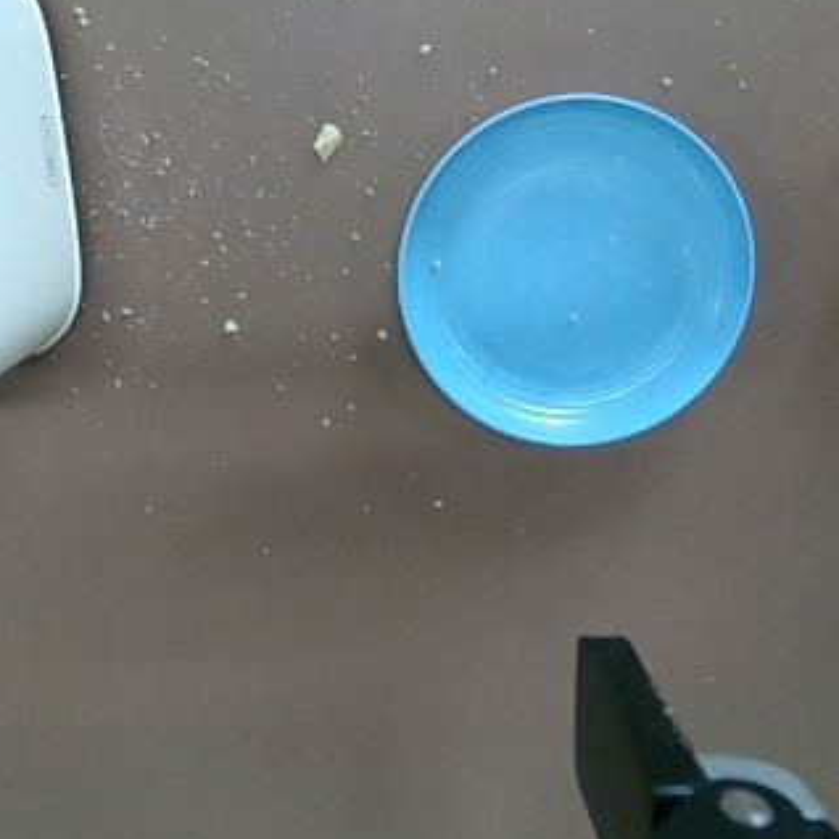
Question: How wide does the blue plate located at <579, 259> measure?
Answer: 7.7 in

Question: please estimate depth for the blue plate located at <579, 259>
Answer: 22.8 in

